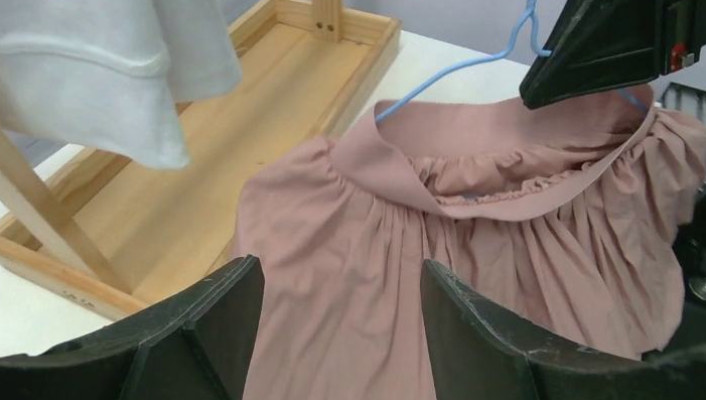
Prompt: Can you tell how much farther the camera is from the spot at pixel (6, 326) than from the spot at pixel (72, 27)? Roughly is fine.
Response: Approx. 19 centimetres.

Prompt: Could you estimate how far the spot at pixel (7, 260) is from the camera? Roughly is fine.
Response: Approx. 41 centimetres.

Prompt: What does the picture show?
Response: A robot's view of a pink skirt on a blue hanger, beside a wooden rack and a white garment.

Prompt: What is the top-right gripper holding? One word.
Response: Hanger

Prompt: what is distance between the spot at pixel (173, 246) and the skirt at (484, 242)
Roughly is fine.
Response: Approx. 32 centimetres.

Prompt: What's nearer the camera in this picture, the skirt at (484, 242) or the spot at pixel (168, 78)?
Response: The spot at pixel (168, 78).

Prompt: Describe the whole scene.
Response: A pink gathered skirt hangs from a blue hanger, with a black gripper at the top right by the hanger and two dark gripper fingers open at the bottom of the view. A white garment hangs at the upper left, above a light wooden frame with a tray-like base. The frame stands on a white surface.

